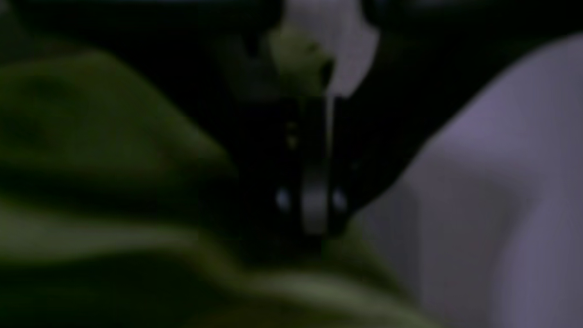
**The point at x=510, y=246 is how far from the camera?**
18.6 centimetres

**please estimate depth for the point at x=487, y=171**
18.3 centimetres

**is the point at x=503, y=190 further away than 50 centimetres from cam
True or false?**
False

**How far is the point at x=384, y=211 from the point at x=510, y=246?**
8.9 centimetres

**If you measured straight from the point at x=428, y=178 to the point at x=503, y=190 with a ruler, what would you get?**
5.3 centimetres

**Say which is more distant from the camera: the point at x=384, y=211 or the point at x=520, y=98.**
The point at x=520, y=98

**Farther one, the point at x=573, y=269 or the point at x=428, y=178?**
The point at x=573, y=269

